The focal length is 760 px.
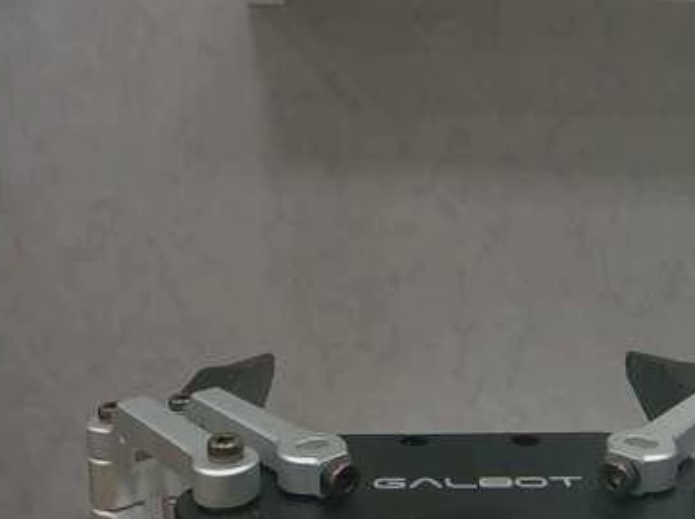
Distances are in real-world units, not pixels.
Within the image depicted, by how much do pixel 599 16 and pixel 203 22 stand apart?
0.307m

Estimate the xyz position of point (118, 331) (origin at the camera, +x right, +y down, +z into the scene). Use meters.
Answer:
(-0.191, 0.059, 0.661)

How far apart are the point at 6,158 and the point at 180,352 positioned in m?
0.216

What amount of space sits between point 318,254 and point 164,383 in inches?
6.92

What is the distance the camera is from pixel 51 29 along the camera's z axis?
0.616 m

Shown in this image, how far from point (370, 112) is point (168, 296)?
0.748 feet

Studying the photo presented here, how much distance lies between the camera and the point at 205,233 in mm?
628

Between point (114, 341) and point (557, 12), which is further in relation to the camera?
point (114, 341)

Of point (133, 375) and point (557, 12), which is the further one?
point (133, 375)

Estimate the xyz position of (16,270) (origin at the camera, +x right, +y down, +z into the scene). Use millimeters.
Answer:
(-279, 7, 666)

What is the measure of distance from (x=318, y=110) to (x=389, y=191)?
0.277ft

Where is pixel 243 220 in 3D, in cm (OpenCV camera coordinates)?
(-8.3, -3.3, 62.0)

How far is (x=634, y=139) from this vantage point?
555mm

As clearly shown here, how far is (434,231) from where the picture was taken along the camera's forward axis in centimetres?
59.5

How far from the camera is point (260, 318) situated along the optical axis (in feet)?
2.083

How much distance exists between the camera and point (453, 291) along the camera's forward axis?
60.2 centimetres

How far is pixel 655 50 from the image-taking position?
539mm

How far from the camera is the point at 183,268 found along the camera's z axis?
25.11 inches

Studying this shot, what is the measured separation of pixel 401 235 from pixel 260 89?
160mm

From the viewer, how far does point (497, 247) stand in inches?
23.19

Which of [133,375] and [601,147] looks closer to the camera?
[601,147]
